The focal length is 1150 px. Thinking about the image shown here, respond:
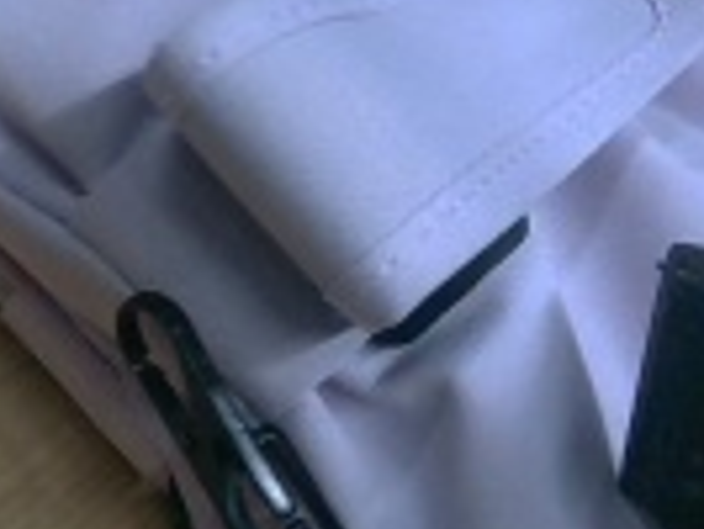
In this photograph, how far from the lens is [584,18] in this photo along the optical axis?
108 millimetres

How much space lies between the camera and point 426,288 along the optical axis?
9.2cm

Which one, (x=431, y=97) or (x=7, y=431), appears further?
(x=7, y=431)

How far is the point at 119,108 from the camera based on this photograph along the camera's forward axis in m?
0.108

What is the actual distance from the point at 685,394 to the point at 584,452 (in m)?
0.010

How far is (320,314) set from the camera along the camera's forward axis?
0.327ft

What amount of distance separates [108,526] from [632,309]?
0.216 feet

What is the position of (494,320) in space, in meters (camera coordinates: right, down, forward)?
(0.011, 0.005, 0.102)

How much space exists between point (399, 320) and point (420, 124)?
1.7 cm

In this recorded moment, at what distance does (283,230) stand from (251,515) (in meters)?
0.024

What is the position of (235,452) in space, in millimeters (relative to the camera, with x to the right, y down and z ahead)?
(-10, 16, 97)

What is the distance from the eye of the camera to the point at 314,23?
10.1 cm

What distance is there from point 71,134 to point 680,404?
0.058 meters

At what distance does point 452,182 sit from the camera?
0.095m

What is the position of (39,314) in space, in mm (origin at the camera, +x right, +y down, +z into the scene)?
(-38, 6, 136)

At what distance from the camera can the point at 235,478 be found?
9.7 cm

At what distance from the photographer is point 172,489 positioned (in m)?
0.136

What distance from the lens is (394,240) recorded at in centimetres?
9.1

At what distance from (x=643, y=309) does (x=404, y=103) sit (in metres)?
0.029

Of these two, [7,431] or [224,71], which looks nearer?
[224,71]

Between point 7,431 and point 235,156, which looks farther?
point 7,431
